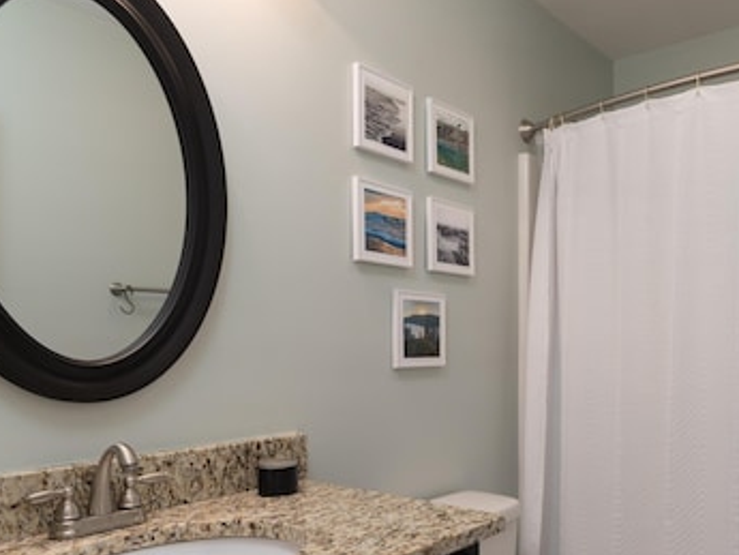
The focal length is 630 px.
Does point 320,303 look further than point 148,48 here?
Yes

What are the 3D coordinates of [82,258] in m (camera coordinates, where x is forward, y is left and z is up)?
(1.20, 0.49, 0.03)

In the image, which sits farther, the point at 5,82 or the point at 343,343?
the point at 343,343

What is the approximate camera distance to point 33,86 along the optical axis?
3.83 ft

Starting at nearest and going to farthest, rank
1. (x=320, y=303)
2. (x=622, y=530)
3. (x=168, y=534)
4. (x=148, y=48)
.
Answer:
(x=168, y=534), (x=148, y=48), (x=320, y=303), (x=622, y=530)

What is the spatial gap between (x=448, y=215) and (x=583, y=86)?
3.59 ft

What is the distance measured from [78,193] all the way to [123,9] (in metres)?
0.34

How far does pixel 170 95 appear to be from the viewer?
130 cm

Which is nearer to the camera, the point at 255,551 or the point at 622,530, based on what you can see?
the point at 255,551

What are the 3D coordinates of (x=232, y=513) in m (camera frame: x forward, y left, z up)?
(1.14, 0.24, -0.43)

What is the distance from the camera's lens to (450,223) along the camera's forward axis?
1866 mm

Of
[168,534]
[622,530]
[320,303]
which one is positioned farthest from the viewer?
[622,530]

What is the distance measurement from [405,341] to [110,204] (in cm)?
79

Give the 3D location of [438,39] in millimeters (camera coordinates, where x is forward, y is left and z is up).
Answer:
(1894, -208, 673)

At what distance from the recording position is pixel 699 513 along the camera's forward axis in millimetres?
1642

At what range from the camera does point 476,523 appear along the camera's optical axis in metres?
1.01

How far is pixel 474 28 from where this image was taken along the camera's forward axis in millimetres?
2024

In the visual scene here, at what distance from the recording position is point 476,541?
99 centimetres

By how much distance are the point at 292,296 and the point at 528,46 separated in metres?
1.35

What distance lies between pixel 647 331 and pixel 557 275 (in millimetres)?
359

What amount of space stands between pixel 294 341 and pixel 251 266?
194 millimetres

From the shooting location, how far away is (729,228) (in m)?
1.70

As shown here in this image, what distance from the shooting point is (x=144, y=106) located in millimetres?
1285
